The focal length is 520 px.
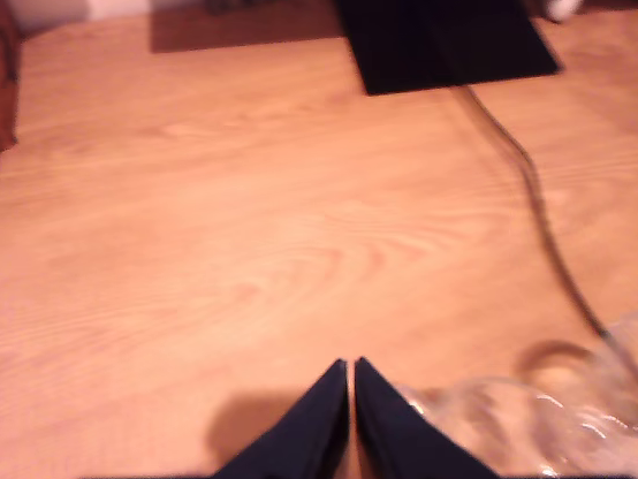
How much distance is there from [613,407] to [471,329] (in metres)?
0.091

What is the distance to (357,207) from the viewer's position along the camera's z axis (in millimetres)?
386

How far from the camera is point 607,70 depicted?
487 millimetres

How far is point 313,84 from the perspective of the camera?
1.531 ft

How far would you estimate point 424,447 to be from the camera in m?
0.085

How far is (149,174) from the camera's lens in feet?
1.317

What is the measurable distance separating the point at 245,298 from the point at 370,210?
0.375 feet

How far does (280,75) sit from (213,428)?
0.312 meters

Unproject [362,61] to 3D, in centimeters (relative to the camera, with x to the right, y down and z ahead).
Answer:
(3.9, -16.1, 48.0)

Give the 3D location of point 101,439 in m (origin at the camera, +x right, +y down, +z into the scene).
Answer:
(-0.118, 0.109, 0.285)

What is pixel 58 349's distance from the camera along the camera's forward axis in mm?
316

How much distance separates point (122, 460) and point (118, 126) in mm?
265

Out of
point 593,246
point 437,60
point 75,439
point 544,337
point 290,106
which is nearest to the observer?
point 75,439

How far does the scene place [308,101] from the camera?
17.84 inches

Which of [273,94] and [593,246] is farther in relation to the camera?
[273,94]

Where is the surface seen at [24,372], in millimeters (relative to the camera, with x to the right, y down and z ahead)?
(-171, 78, 308)

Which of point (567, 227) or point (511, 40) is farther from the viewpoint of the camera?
point (511, 40)

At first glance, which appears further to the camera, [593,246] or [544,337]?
[593,246]

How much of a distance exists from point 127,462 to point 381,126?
30.8cm

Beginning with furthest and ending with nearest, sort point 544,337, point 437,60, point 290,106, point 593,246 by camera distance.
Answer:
point 437,60, point 290,106, point 593,246, point 544,337

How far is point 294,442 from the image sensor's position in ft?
0.290

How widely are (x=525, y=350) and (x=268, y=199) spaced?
206 mm

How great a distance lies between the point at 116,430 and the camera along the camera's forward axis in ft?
0.947
